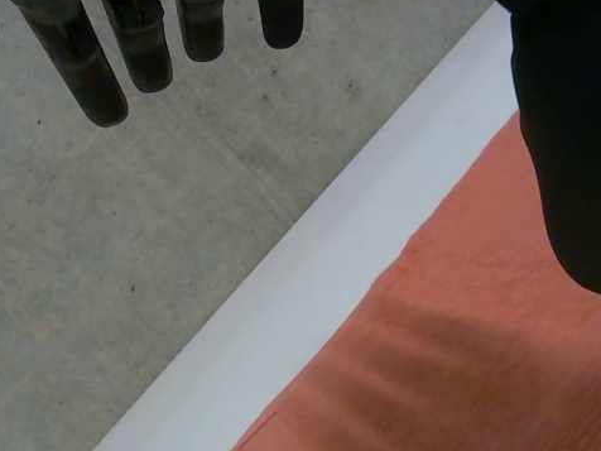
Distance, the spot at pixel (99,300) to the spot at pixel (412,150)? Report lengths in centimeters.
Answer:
41.4
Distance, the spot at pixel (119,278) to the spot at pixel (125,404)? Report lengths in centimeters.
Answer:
15.8
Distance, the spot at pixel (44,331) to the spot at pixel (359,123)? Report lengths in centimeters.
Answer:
50.7
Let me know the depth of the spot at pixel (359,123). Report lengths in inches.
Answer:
29.2
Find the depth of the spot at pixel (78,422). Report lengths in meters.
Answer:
0.594
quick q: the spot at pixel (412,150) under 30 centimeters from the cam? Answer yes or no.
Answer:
No.
